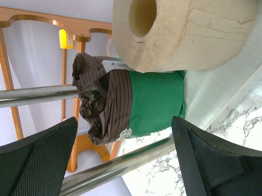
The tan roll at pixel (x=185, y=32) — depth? 11.5cm
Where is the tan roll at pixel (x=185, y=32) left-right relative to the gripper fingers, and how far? Right by 4.5cm
